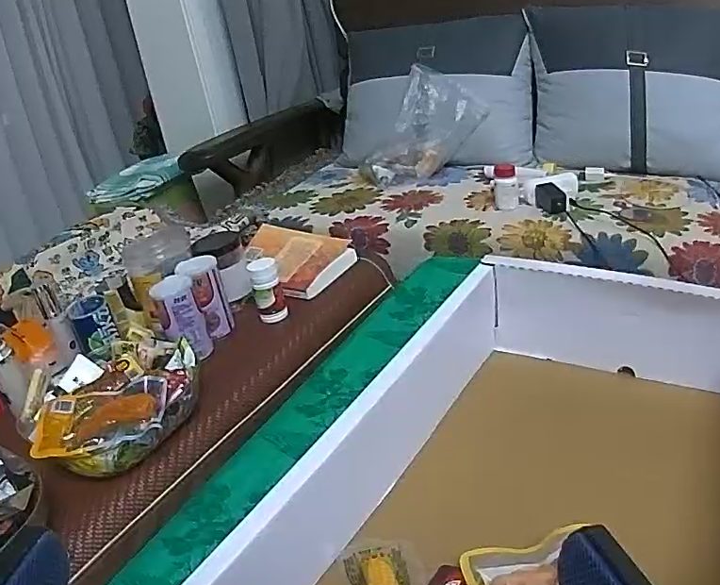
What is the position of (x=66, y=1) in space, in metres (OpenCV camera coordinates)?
(-1.484, -1.591, 2.506)

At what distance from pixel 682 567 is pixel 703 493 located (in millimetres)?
74

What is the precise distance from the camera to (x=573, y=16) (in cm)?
129.1

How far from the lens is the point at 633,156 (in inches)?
48.92

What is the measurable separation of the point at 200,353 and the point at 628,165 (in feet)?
3.45

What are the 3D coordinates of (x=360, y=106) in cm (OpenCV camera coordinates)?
(0.8, -51.9, 156.2)

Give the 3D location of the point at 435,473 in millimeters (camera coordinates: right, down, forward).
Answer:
(63, 143, 448)

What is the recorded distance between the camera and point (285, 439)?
522 mm

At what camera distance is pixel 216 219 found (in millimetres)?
1396

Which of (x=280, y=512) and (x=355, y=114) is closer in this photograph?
(x=280, y=512)

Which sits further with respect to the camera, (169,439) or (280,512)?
(169,439)

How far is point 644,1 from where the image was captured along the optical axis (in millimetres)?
1250

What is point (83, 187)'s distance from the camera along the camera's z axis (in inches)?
108.92

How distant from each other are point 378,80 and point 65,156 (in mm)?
1916

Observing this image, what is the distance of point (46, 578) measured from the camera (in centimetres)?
8.3

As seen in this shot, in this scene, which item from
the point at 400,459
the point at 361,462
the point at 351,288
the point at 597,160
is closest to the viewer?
the point at 361,462

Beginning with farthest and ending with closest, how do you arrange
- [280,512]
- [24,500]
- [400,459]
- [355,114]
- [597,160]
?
[355,114], [597,160], [24,500], [400,459], [280,512]

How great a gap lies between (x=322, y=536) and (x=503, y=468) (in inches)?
6.43

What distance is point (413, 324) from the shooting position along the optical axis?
2.199 ft

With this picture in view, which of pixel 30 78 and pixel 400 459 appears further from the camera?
pixel 30 78

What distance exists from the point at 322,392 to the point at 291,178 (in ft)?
3.69

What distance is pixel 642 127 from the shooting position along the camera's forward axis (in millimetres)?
1211

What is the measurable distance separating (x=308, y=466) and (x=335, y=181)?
1.24 meters
